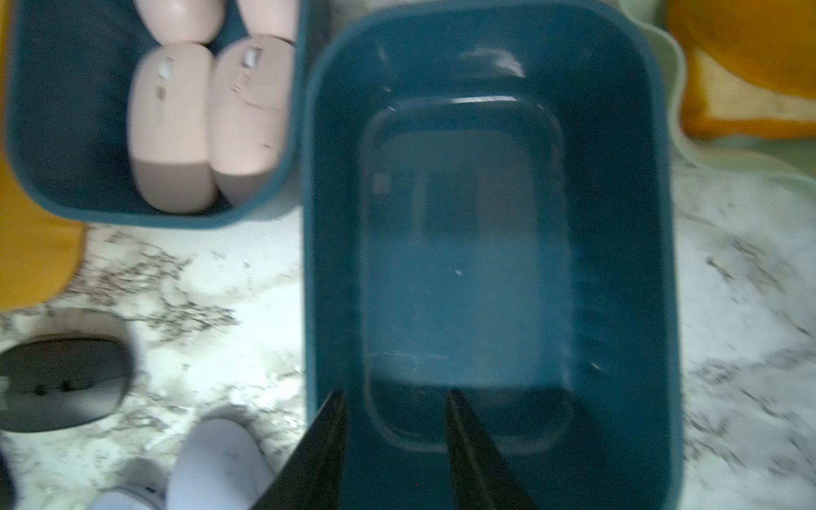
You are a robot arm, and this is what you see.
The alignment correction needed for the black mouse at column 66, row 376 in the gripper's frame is 8.5 in left and 2.5 in down.
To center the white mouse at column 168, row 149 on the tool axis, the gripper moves 5.9 in left and 2.3 in up.
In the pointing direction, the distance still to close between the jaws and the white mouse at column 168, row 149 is 5.0 in.
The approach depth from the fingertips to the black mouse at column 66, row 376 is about 2.6 in.
